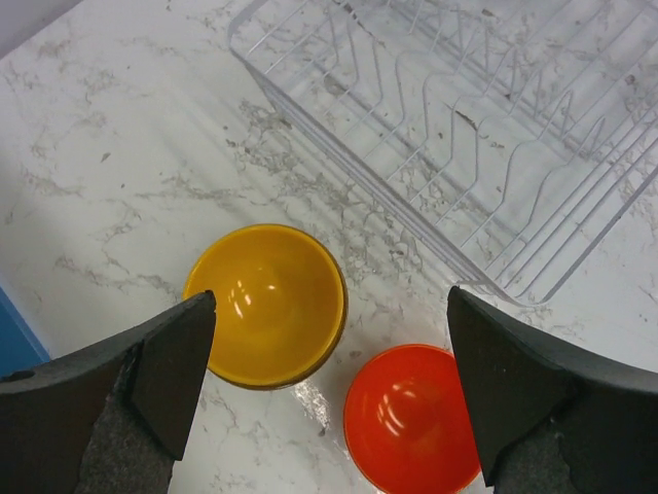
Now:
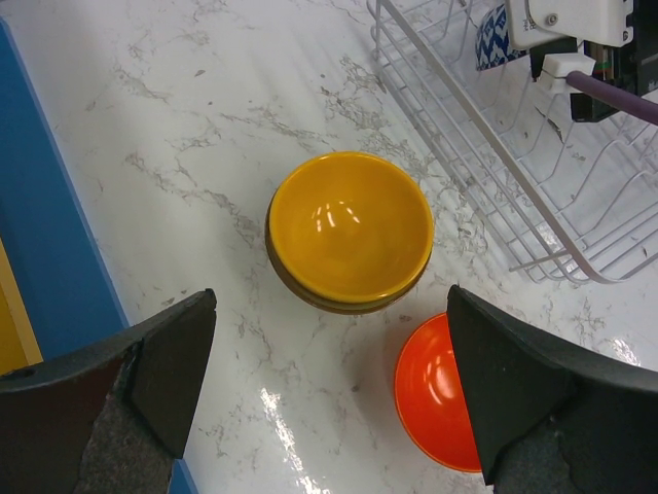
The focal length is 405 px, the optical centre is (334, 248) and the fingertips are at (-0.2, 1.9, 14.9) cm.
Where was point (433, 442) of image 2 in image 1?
[391, 477]
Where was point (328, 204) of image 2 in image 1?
[240, 281]
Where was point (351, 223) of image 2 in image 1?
[267, 292]
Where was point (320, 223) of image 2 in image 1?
[237, 305]
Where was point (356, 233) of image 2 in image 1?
[275, 300]
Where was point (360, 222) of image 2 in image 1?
[275, 288]
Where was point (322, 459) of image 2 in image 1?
out of view
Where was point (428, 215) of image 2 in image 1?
[333, 266]
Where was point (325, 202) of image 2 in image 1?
[237, 280]
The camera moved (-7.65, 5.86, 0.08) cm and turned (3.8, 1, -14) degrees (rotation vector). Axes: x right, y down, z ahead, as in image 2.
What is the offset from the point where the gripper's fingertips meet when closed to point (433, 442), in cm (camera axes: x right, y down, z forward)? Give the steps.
Same point in image 1: (391, 477)
Lens distortion: small
Without the rotation = (391, 477) rotated by (-3.8, -1, 14) degrees = (323, 520)
Parallax in x = 323 - 433 = -110 px
Pixels from centre = 323 - 334 = -11 px
Depth = (focal length × move right - pixels from centre × move ahead) / parallax = (405 × (-7.65) - (-11) × 0.08) / (-110) = (-3098.25 - (-0.88)) / (-110) = -3097.37 / (-110) = 28.2 cm
Right of the camera = (x - centre x) × depth / focal length = (433 - 334) × 28.2 / 405 = 6.9 cm
Down from the camera = (y - centre y) × depth / focal length = (442 - 248) × 28.2 / 405 = 13.5 cm
From the fingertips = (right, down, depth) - fingertips = (6.9, 13.5, 28.2) - (-0.2, 1.9, 14.9) = (7.1, 11.6, 13.3) cm
Between the fingers? no
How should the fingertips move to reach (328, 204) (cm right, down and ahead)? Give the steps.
Same point in image 1: (240, 281)
Lens distortion: small
Without the rotation = (240, 281) rotated by (-3.8, -1, 14) degrees = (223, 283)
Parallax in x = 223 - 328 = -105 px
Pixels from centre = 223 - 334 = -111 px
Depth = (focal length × move right - pixels from centre × move ahead) / parallax = (405 × (-7.65) - (-111) × 0.08) / (-105) = (-3098.25 - (-8.88)) / (-105) = -3089.37 / (-105) = 29.4 cm
Right of the camera = (x - centre x) × depth / focal length = (328 - 334) × 29.4 / 405 = -0.4 cm
Down from the camera = (y - centre y) × depth / focal length = (204 - 248) × 29.4 / 405 = -3.2 cm
From the fingertips = (right, down, depth) - fingertips = (-0.4, -3.2, 29.4) - (-0.2, 1.9, 14.9) = (-0.2, -5.1, 14.5) cm
Between the fingers? no
